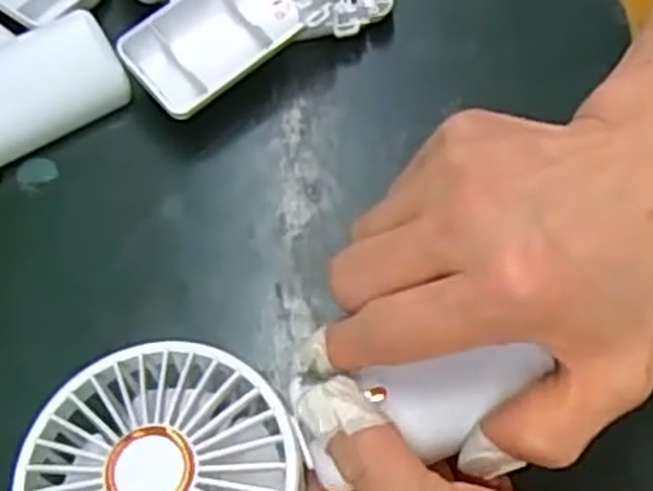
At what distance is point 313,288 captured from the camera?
329mm

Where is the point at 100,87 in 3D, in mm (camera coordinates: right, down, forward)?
(-94, -66, 354)

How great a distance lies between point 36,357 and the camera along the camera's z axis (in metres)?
0.318

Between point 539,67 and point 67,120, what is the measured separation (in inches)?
7.87

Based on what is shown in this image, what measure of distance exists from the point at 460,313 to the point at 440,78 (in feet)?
0.545

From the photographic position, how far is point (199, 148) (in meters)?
0.359

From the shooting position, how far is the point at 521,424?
245 millimetres

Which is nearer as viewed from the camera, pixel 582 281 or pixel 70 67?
pixel 582 281

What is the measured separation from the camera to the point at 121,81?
1.165 ft

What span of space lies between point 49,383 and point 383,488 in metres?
0.144

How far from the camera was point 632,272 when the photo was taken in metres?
0.233

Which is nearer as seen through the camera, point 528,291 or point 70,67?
point 528,291

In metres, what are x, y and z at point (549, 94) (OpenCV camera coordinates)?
(0.093, -0.063, 0.362)

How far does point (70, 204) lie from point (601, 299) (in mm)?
213

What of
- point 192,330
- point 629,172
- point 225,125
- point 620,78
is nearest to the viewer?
point 629,172

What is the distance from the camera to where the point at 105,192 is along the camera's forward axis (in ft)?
1.140

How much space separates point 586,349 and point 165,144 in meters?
0.199

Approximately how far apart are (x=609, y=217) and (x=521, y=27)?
0.168 meters

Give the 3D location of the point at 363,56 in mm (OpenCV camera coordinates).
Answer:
(16, -84, 382)

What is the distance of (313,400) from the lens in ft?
0.827

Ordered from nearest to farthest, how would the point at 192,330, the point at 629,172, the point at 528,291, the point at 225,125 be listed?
the point at 528,291 < the point at 629,172 < the point at 192,330 < the point at 225,125

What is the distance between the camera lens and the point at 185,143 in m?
0.360

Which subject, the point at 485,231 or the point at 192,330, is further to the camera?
the point at 192,330
